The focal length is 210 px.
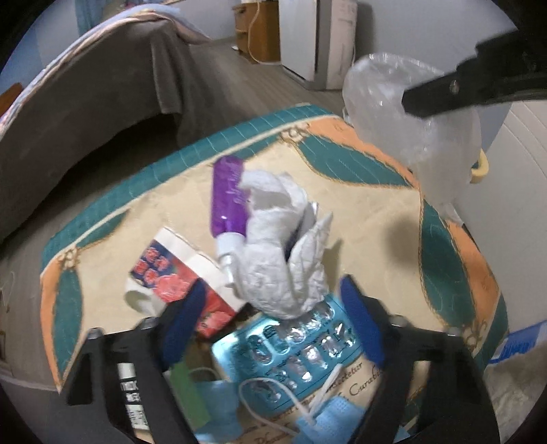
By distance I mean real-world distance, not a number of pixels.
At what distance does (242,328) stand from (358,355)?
0.285 ft

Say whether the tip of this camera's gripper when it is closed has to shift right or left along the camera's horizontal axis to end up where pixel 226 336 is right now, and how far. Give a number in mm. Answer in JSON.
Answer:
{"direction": "left", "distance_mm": 34}

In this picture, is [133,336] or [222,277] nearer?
[133,336]

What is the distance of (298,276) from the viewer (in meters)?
0.128

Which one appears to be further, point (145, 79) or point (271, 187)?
point (145, 79)

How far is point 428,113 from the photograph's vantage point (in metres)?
0.075

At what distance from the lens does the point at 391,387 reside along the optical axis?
41 millimetres

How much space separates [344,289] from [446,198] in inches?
3.40

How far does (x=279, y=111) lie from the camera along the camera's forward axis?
26.8cm

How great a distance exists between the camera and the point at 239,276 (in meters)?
0.127

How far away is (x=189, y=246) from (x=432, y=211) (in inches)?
9.49

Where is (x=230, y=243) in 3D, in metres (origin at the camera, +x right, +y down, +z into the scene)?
(-0.030, 0.013, 0.144)

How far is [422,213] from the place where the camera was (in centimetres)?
17.7

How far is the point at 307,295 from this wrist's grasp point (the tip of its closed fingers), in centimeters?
2.5

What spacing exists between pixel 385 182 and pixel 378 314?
0.165m

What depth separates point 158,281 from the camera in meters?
0.144

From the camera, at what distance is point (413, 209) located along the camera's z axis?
0.181 m

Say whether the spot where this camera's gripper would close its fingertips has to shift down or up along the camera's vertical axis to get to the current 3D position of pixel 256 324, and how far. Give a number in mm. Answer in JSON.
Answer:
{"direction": "down", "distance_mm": 36}

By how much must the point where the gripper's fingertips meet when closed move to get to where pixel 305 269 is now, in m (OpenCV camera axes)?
(0.020, -0.007, -0.001)

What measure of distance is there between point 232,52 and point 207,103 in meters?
1.496

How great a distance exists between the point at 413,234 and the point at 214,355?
201 millimetres

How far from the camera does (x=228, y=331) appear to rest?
0.465 feet

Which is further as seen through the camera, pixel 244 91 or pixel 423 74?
pixel 244 91

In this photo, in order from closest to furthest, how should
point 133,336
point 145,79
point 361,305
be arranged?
1. point 133,336
2. point 361,305
3. point 145,79

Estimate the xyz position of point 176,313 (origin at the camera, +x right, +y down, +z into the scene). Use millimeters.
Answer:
(-43, 38, 80)

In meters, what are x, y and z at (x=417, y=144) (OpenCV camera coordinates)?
(0.077, -0.044, 0.088)

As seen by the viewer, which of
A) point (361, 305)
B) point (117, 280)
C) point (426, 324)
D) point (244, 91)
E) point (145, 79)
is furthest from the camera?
point (244, 91)
